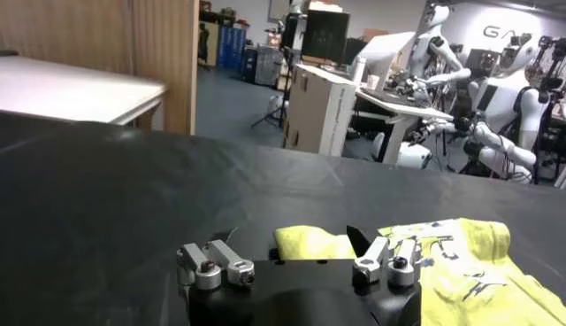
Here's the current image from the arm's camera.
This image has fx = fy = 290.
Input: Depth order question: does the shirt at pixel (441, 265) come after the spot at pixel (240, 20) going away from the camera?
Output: no
